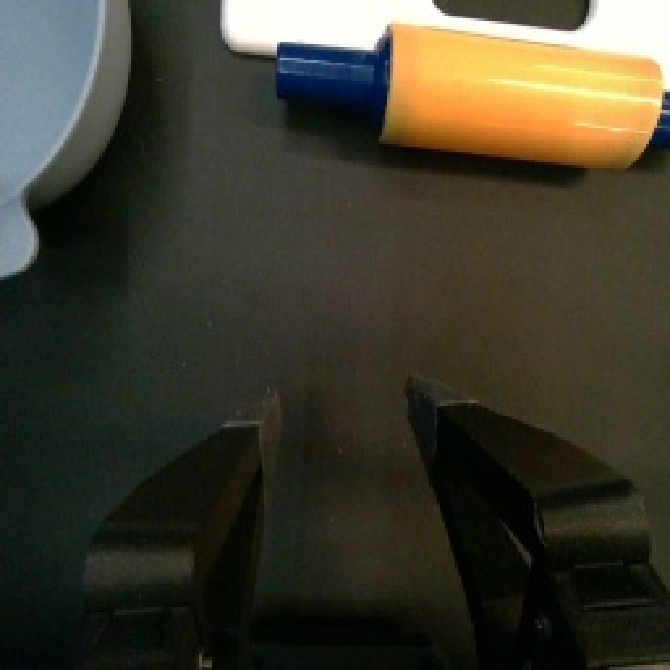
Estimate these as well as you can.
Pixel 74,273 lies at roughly 176 millimetres from the camera.
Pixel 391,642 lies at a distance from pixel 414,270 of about 127 millimetres.
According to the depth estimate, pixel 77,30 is 166 millimetres from the camera.
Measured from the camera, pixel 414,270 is 183 millimetres away.
